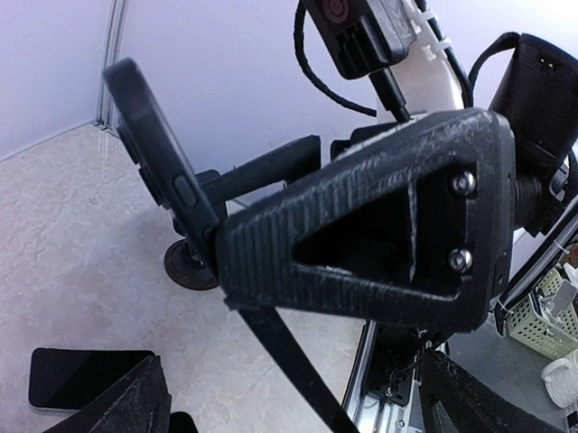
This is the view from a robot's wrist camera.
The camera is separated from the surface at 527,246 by 19.5in.
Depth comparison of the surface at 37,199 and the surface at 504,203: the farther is the surface at 37,199.
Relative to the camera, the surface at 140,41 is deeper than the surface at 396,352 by 6.8in.
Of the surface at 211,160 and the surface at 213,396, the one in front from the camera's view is the surface at 213,396.
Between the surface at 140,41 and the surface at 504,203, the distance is 28.9in.
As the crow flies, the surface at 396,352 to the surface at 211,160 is 19.9in.
